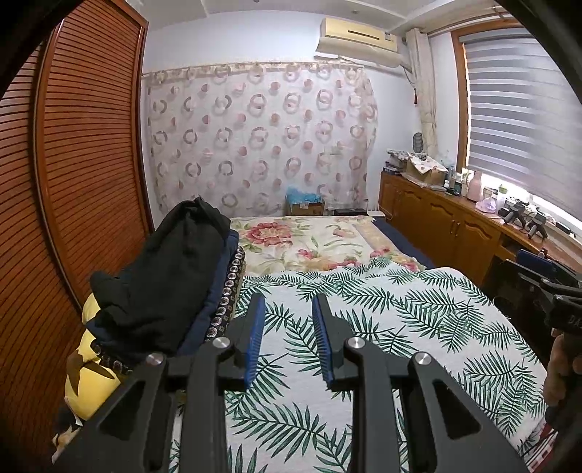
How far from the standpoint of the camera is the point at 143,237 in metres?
1.042

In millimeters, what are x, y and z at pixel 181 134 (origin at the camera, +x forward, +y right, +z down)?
(1673, -965, -960)

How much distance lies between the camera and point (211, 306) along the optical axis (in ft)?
0.871

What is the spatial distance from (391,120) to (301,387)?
95.56 inches

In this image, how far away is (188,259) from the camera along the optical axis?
287 mm

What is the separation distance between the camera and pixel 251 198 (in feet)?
6.758

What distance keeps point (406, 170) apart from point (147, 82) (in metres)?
2.539

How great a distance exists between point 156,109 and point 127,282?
2035mm

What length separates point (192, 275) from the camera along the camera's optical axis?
0.894 feet

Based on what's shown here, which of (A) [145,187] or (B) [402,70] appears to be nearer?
(A) [145,187]

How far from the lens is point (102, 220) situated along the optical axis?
26.35 inches

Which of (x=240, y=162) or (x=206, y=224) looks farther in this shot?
(x=240, y=162)

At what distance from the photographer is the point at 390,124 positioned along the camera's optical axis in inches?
75.41

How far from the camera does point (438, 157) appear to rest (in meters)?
1.653

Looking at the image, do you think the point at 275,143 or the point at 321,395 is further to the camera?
the point at 275,143

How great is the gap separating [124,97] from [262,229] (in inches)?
44.02

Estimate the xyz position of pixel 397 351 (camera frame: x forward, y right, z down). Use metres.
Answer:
(0.290, 0.169, 0.173)
